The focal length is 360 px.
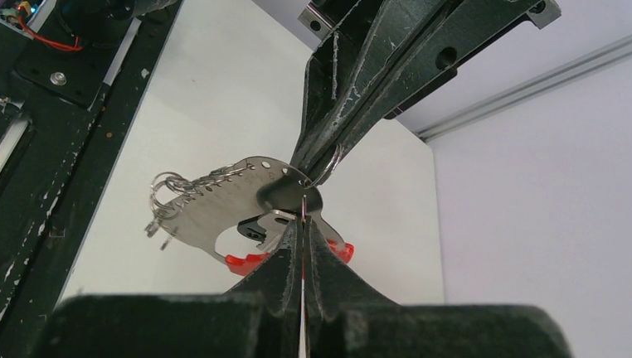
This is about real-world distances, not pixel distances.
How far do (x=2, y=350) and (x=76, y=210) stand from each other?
0.420 feet

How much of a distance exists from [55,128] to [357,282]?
38.8 cm

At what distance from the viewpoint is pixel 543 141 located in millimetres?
769

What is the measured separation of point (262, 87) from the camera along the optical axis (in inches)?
22.95

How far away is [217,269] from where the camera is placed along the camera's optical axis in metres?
0.431

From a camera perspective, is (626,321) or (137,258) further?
(626,321)

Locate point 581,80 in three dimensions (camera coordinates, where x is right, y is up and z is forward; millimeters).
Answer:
(557, 206, 762)

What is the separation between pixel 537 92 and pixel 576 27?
15.2 centimetres

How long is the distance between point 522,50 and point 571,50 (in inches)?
3.67

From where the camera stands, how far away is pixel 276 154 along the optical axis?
0.559 m

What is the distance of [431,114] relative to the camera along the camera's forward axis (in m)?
0.947

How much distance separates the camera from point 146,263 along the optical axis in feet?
1.232

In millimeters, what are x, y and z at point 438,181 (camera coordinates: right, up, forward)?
(313, -6, 926)

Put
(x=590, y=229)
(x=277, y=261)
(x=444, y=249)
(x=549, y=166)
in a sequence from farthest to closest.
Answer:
(x=444, y=249), (x=549, y=166), (x=590, y=229), (x=277, y=261)

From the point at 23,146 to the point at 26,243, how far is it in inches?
3.63

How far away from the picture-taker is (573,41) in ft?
2.397

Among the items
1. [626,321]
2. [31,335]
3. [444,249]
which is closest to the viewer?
[31,335]

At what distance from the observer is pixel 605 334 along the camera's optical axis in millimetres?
576

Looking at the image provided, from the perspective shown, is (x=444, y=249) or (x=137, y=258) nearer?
(x=137, y=258)

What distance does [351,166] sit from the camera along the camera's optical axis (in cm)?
69.0

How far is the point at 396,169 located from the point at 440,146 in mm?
231

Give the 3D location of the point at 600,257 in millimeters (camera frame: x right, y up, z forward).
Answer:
(489, -135, 621)

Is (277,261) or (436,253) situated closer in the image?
(277,261)
